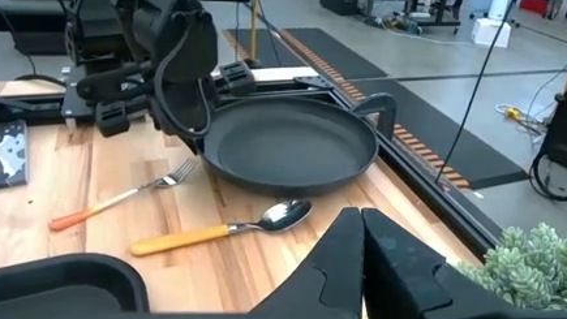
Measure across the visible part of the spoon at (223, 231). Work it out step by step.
True size ~ 18.8 cm
Endpoints: (136, 255), (311, 208)
Size in pixels = sqrt((311 - 136)**2 + (255 - 208)**2) = 181 px
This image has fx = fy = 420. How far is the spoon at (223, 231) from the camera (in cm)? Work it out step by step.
Distance from the camera = focal length * true size / size in pixels = 420 * 18.8 / 181 = 43.6 cm
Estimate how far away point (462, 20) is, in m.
5.203
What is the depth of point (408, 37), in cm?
448.5
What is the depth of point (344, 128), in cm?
66.5
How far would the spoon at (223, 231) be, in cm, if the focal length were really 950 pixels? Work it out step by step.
Distance from the camera = focal length * true size / size in pixels = 950 * 18.8 / 181 = 98.7 cm
